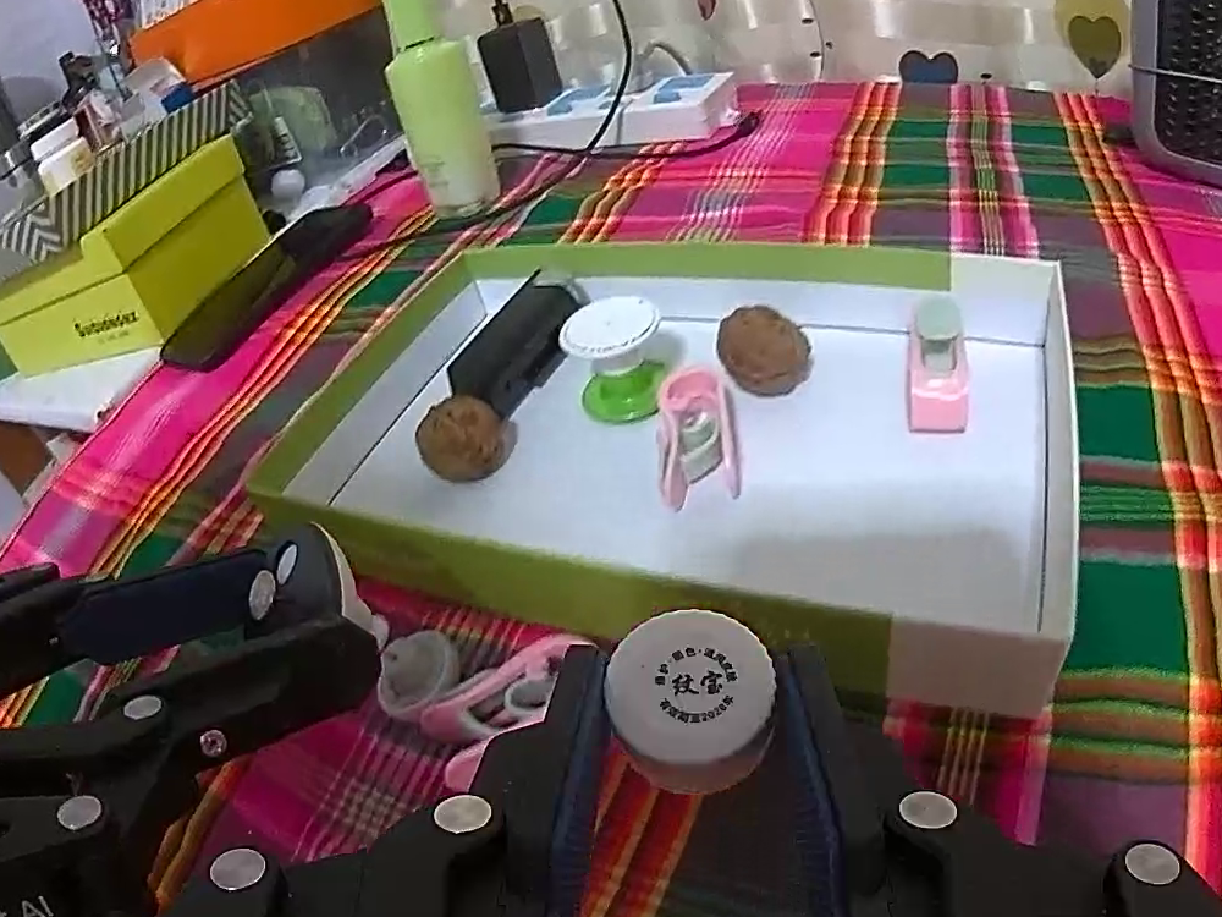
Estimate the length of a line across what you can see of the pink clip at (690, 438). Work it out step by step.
Real span ≈ 2.3 cm
Endpoints: (658, 439), (735, 437)
Span in pixels = sqrt((735 - 658)^2 + (439 - 437)^2) = 77 px
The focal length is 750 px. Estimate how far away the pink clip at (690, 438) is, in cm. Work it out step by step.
Distance from the camera = focal length * real span / span in pixels = 750 * 2.3 / 77 = 22.4 cm
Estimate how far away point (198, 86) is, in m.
0.516
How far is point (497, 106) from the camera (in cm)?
50.3
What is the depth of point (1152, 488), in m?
0.193
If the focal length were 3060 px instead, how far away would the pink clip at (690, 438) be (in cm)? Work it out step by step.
Distance from the camera = focal length * real span / span in pixels = 3060 * 2.3 / 77 = 91.4 cm
